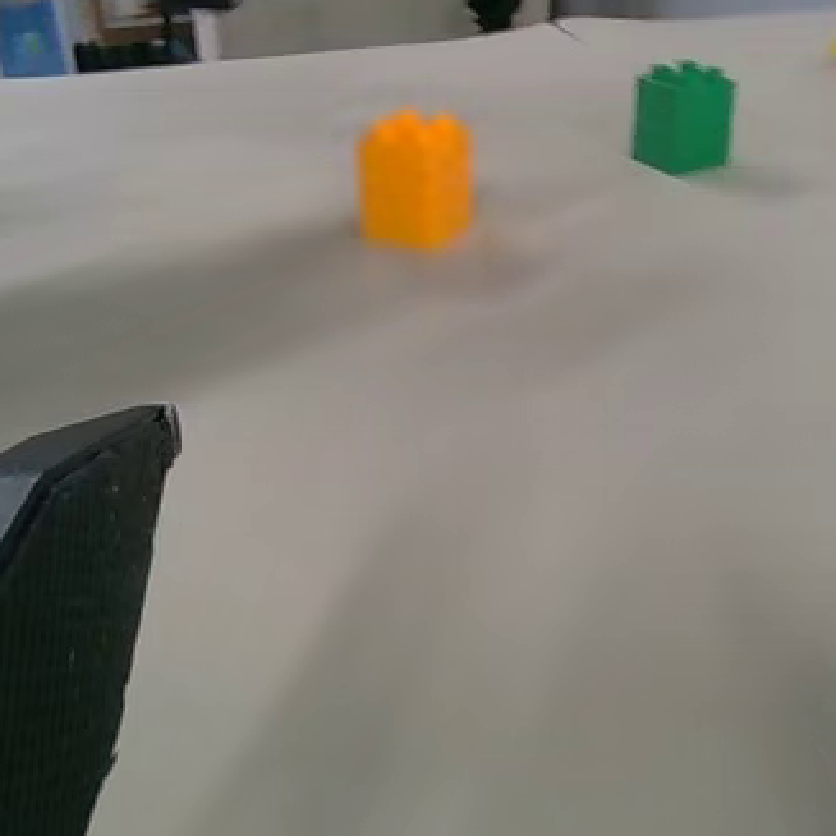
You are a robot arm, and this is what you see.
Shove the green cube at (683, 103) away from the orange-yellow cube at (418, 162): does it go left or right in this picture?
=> Right.
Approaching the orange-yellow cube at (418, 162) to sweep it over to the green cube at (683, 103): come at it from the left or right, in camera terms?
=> Left.
